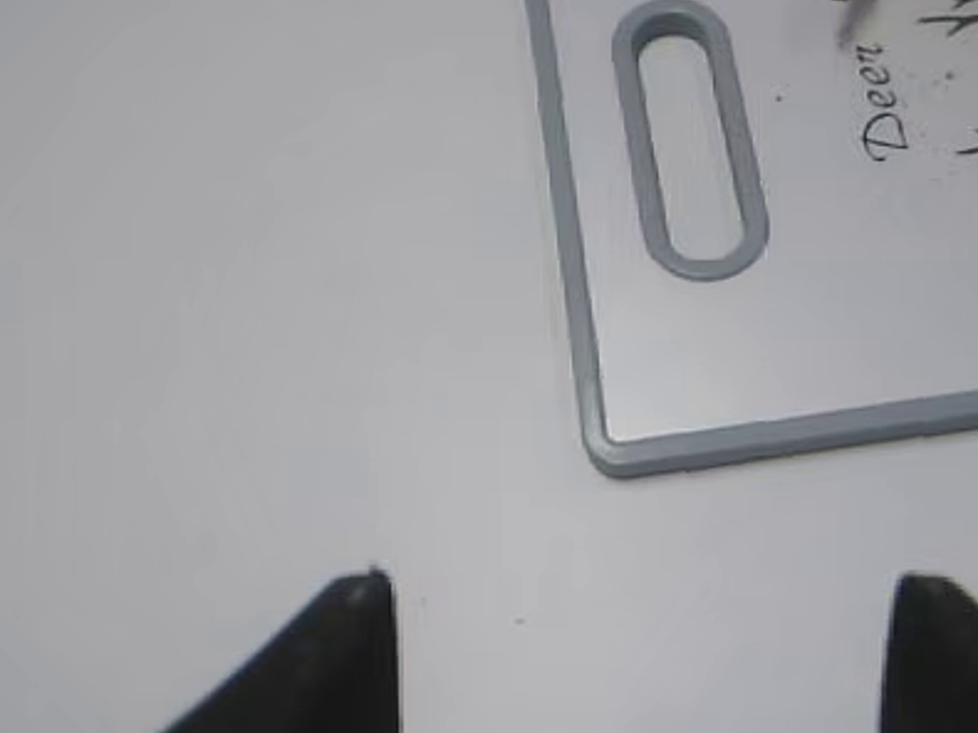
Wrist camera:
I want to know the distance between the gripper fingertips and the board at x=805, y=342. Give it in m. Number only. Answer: 0.253
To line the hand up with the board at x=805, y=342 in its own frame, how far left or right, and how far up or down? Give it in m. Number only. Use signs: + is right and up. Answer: [0.055, -0.056]
